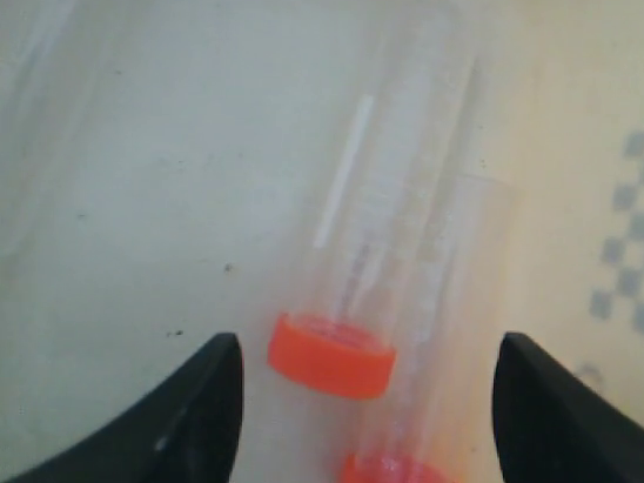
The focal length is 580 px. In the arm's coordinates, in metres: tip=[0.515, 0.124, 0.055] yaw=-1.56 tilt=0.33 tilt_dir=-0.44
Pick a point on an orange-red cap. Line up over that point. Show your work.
Orange-red cap: at (333, 357)
Where the gripper would land: (343, 321)
Gap right in the image ≈ -0.003 m
Gap up in the image ≈ -0.009 m
Image right, in the arm's axes = (cos(yaw), sin(yaw)) = (cos(-1.56), sin(-1.56)) = (0.011, -1.000)
Image up, in the arm's axes = (-sin(yaw), cos(yaw)) = (1.000, 0.011)
Move = gap right × image right + gap up × image up = -0.003 × (0.011, -1.000) + (-0.009) × (1.000, 0.011) = (-0.009, 0.003) m
Goal = tip + move = (0.515, 0.124) + (-0.009, 0.003) = (0.506, 0.127) m
Length of the move = √((-0.009)² + 0.003²) = 0.009 m
Lined up to begin with (within 0.02 m)? 0.009 < 0.02, so yes
